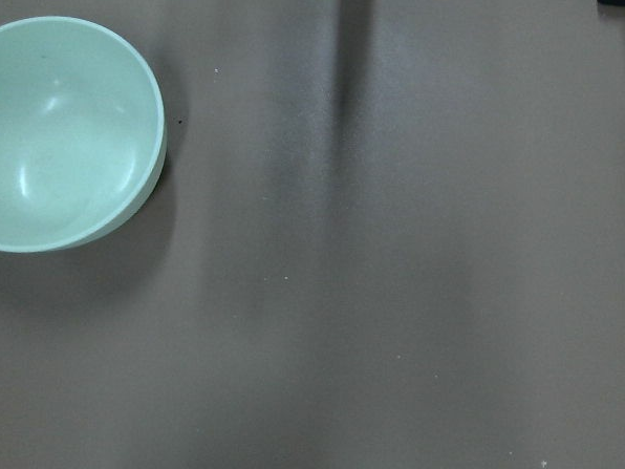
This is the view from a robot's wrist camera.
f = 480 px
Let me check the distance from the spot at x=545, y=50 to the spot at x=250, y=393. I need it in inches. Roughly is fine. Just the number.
12
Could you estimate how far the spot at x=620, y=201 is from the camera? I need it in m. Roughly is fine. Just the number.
0.31
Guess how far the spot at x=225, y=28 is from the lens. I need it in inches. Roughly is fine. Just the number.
13
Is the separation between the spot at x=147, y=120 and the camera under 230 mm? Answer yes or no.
No
